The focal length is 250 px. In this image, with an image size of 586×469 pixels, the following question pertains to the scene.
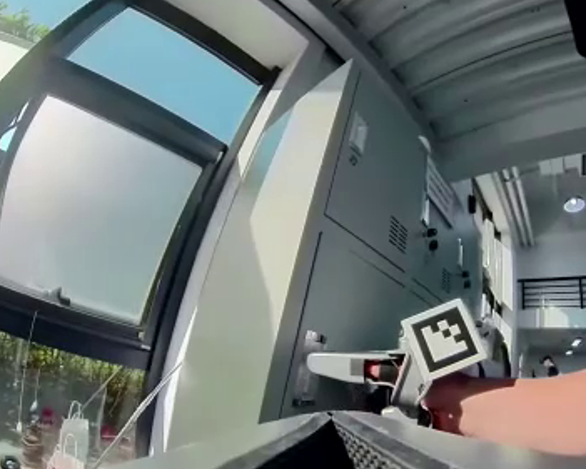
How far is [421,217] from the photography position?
609 mm

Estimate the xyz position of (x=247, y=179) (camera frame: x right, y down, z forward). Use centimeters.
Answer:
(-12.9, -15.9, 74.2)

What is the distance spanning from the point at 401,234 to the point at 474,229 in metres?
0.69

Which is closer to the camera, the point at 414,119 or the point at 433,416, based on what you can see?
the point at 433,416

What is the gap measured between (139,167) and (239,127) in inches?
18.41

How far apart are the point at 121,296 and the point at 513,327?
6870 millimetres

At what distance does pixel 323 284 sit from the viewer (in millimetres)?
360

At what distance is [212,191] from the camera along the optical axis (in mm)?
1010

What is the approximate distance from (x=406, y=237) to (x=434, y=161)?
15.49 inches

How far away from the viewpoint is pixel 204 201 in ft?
3.26

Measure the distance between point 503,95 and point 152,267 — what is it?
2.18 m

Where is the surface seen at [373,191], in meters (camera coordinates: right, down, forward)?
(0.155, -0.089, 0.489)

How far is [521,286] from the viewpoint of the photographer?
195.54 inches

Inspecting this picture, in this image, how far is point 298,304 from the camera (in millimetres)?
326

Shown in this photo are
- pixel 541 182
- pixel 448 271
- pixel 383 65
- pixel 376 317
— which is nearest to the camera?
pixel 376 317

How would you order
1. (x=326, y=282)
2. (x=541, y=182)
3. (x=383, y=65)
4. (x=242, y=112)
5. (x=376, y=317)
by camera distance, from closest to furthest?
(x=326, y=282) < (x=376, y=317) < (x=242, y=112) < (x=383, y=65) < (x=541, y=182)

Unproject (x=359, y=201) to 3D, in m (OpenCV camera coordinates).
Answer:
(0.120, -0.063, 0.456)

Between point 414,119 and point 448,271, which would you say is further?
point 414,119

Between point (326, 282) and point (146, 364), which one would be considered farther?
point (146, 364)

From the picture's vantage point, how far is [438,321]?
20.2 cm

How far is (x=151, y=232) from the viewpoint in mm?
940

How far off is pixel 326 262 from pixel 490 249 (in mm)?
5675

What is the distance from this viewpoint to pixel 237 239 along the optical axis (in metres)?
0.57
